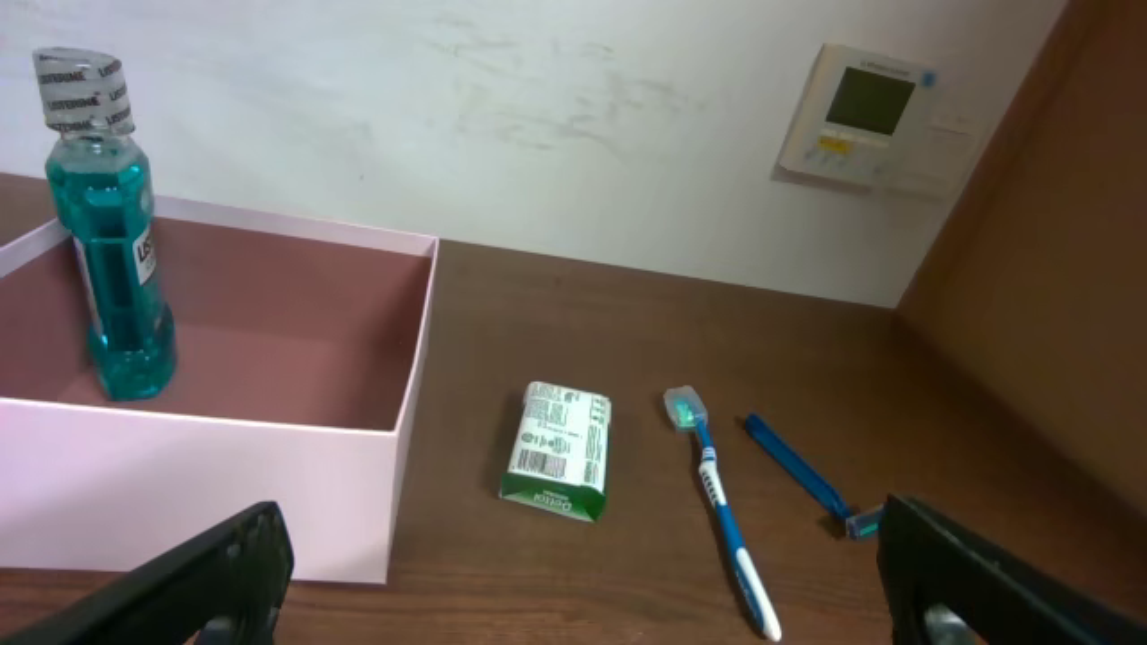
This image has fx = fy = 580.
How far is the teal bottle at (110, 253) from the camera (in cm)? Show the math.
Physical size ≈ 17.9 cm
Edges: (80, 51), (133, 398)
Apparent size = √((133 − 80)² + (398 − 51)²) = 351 px
Distance from the camera = focal length × physical size / apparent size = 580 × 17.9 / 351 = 29.6 cm
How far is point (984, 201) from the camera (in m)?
0.632
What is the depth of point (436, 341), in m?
0.447
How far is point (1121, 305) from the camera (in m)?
0.497
